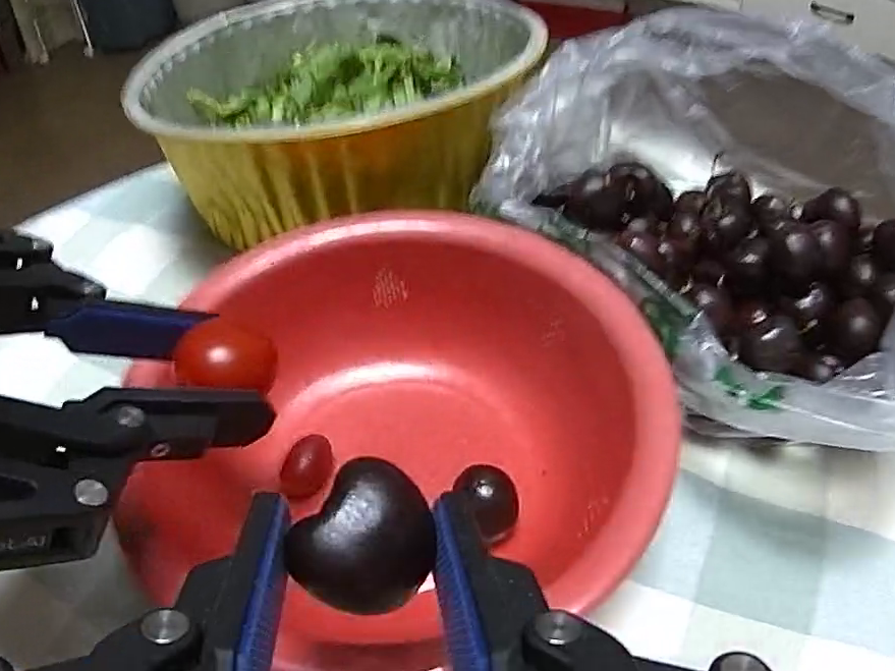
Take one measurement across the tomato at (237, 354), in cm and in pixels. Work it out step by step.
Physical size ≈ 3.1 cm
Edges: (175, 350), (276, 357)
Size in the image = sqrt((276 - 175)^2 + (357 - 350)^2) = 101 px
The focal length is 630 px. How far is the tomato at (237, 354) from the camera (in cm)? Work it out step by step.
Distance from the camera = focal length * physical size / size in the image = 630 * 3.1 / 101 = 19.3 cm
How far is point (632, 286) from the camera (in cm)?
21.6
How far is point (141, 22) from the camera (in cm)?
205.8
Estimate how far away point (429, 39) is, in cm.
40.6
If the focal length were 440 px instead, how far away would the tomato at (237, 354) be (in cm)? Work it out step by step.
Distance from the camera = focal length * physical size / size in the image = 440 * 3.1 / 101 = 13.5 cm
